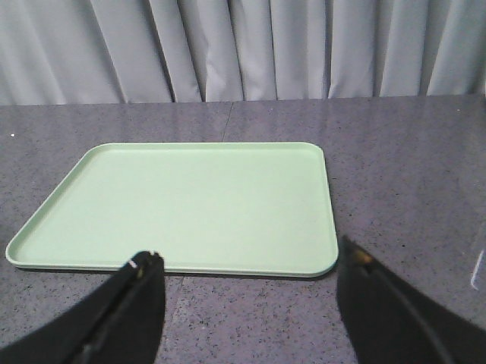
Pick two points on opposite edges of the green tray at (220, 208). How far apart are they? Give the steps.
Real size ≈ 37.8 cm
Edge pixels: (38, 209), (331, 209)
Apparent size = 331 − 38 = 293 px
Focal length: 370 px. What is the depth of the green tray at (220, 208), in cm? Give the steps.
Distance from the camera = focal length × real size ÷ apparent size = 370 × 37.8 ÷ 293 = 47.7 cm
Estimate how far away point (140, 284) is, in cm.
9.4
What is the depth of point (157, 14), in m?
0.698
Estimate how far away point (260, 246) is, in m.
0.423
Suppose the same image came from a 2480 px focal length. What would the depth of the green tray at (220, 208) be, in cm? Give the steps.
Distance from the camera = focal length × real size ÷ apparent size = 2480 × 37.8 ÷ 293 = 319.9 cm
